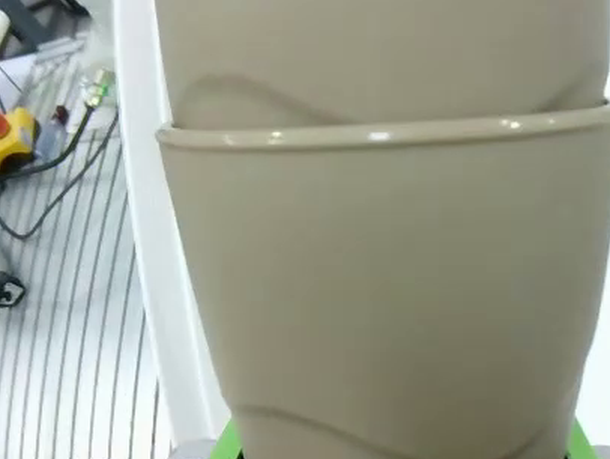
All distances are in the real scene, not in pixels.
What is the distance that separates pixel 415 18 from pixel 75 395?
26.63 inches

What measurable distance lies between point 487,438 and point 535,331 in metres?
0.019

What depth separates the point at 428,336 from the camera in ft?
0.208

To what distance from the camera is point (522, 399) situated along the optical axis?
0.070m

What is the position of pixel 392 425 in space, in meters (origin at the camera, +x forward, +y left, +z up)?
(0.070, -0.012, -0.027)

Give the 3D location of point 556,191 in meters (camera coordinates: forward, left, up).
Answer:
(0.058, -0.030, 0.004)

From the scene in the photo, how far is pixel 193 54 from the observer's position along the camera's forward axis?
0.205ft

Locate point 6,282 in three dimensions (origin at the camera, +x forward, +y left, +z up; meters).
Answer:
(0.664, 0.415, -0.072)

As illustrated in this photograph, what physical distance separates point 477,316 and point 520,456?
1.26 inches

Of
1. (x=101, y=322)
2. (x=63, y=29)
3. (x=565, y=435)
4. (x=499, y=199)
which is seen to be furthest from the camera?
(x=63, y=29)

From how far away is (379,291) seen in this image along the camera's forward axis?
6.2 cm

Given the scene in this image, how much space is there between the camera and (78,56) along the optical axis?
86.1 cm

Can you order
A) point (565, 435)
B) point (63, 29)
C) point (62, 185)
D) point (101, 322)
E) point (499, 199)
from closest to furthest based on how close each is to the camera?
1. point (499, 199)
2. point (565, 435)
3. point (101, 322)
4. point (62, 185)
5. point (63, 29)

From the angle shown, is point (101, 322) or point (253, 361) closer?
point (253, 361)

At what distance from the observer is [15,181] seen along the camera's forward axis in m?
0.792

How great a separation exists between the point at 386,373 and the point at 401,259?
0.017 m

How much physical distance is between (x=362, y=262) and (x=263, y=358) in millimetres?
23

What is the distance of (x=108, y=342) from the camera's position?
2.055 ft

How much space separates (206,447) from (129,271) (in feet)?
1.924

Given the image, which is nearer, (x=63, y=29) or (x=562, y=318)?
(x=562, y=318)

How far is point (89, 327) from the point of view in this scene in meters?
0.643

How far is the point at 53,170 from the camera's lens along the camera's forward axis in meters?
0.768

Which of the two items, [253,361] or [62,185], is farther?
[62,185]
